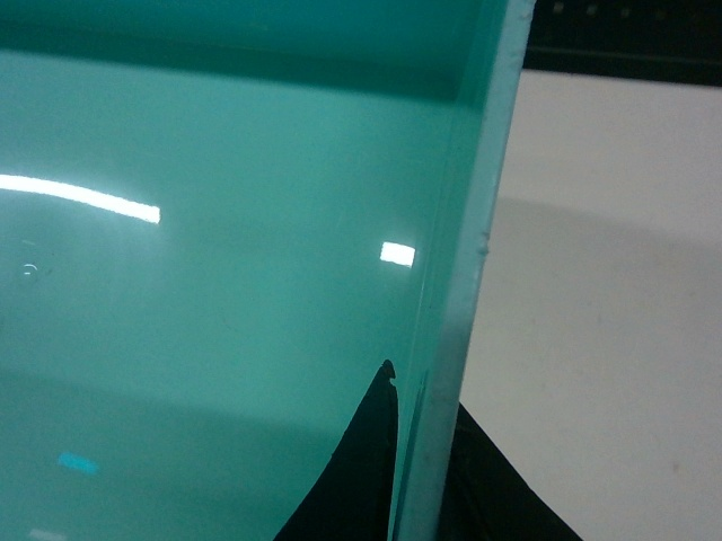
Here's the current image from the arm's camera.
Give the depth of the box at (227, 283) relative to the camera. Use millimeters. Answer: 167 mm.
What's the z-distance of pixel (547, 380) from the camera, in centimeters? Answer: 20.9 cm.
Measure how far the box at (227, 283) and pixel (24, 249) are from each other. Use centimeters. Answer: 8.2 cm.
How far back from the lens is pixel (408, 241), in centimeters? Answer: 16.4 cm.
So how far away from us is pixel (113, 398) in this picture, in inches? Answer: 6.4 in.
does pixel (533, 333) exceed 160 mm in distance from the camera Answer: Yes.
